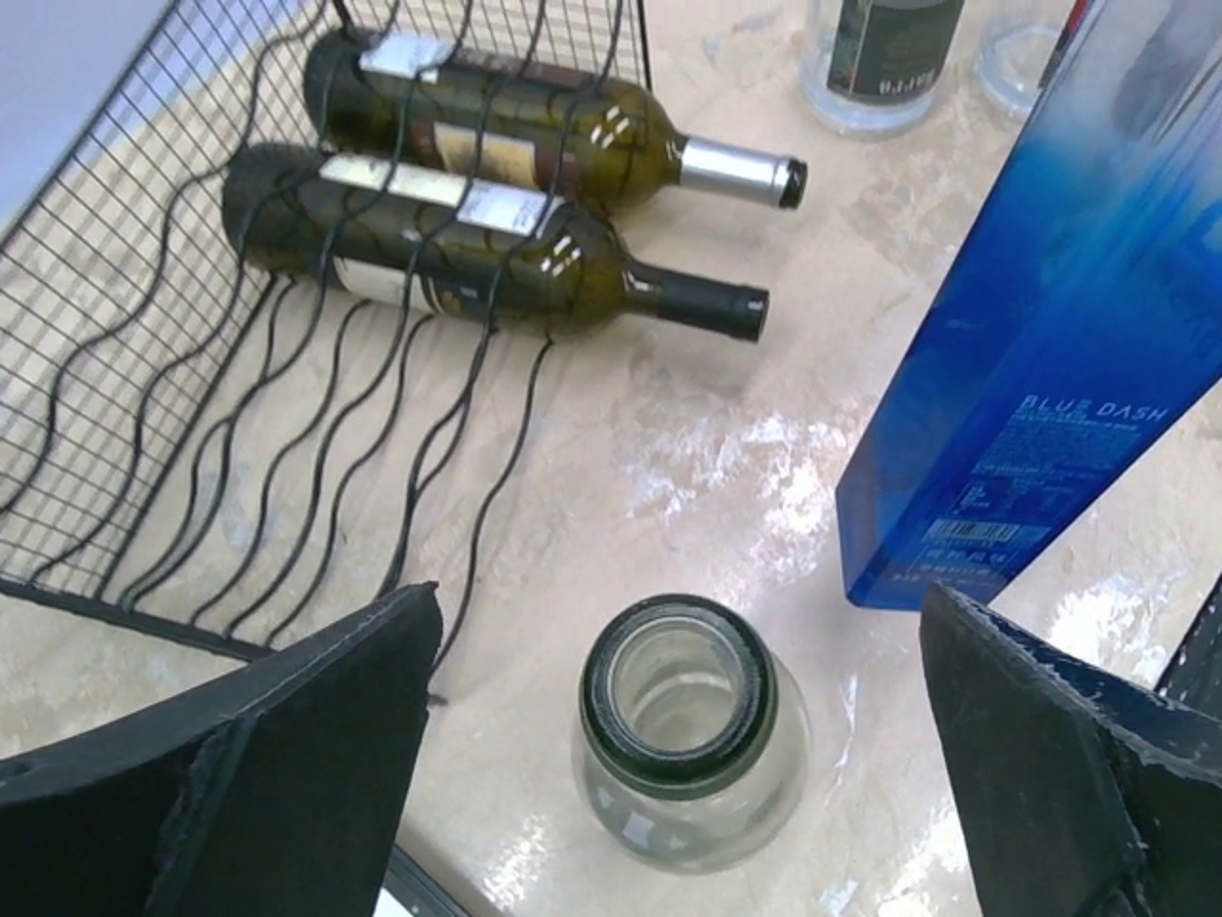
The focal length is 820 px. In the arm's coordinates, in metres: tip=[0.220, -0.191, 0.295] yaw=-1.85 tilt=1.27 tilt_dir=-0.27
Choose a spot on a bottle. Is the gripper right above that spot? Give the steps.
Bottle: pixel (296, 191)
Going straight down, the gripper lands at: (708, 753)
Gap right in the image ≈ -0.215 m
Gap up in the image ≈ 0.266 m
Image right, in the arm's axes = (cos(yaw), sin(yaw)) = (cos(-1.85), sin(-1.85)) = (-0.276, -0.961)
Image up, in the arm's axes = (-sin(yaw), cos(yaw)) = (0.961, -0.276)
Move = gap right × image right + gap up × image up = -0.215 × (-0.276, -0.961) + 0.266 × (0.961, -0.276) = (0.315, 0.133) m
Target = tip + move = (0.220, -0.191) + (0.315, 0.133) = (0.535, -0.058) m
Length of the move = √(0.315² + 0.133²) = 0.342 m
Lined up (within 0.02 m)? 0.342 ≥ 0.02, so no
